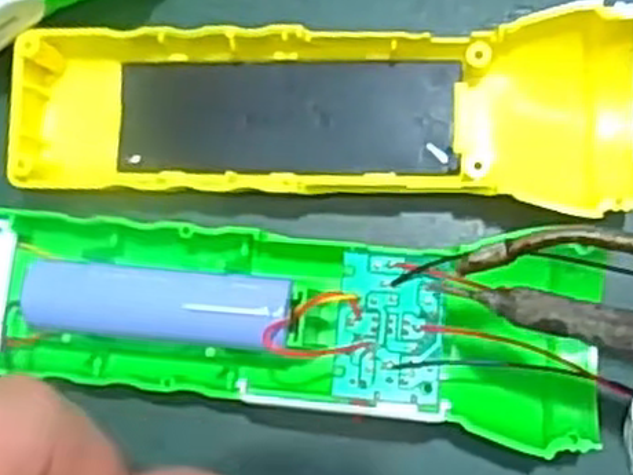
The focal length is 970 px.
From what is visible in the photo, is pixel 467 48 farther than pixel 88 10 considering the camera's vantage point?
No

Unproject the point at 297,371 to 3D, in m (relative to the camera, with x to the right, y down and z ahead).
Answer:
(-0.005, 0.034, 0.251)

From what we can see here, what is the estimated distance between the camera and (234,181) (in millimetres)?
252

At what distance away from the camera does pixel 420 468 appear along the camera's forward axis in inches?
9.95

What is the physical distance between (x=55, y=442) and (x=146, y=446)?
98mm

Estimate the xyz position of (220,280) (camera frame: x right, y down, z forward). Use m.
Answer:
(-0.024, 0.011, 0.246)

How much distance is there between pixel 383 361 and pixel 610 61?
9.9 centimetres

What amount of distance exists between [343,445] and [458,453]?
30mm

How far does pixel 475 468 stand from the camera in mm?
252

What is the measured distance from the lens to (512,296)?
197mm

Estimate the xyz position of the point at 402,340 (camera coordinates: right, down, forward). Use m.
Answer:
(0.021, 0.025, 0.231)

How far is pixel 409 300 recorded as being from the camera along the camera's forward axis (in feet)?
0.761

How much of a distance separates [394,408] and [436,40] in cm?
9.3

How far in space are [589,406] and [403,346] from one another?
5.1 cm

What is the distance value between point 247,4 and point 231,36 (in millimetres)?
29

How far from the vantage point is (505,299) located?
198 mm

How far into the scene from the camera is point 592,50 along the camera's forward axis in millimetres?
250

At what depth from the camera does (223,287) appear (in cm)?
24.6

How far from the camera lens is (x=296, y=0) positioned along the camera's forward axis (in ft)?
0.904

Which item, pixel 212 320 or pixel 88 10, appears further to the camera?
pixel 88 10

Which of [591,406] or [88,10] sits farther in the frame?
[88,10]
